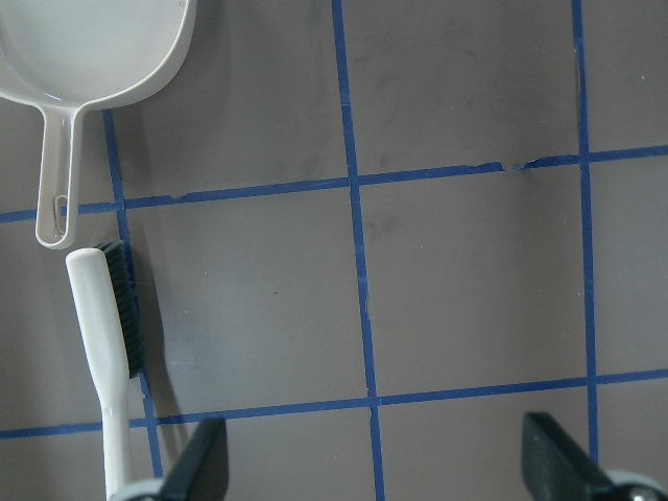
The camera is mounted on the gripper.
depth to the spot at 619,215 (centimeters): 50
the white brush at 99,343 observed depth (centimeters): 46
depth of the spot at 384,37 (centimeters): 48
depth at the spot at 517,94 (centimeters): 48
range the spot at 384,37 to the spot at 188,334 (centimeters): 37
